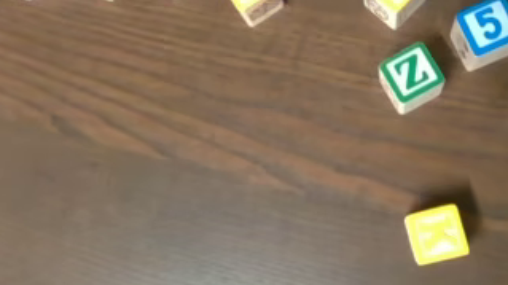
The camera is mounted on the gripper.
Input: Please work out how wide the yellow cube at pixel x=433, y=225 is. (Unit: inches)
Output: Close to 1.2in.
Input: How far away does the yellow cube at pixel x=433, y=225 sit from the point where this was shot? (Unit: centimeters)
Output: 30.3cm or so.
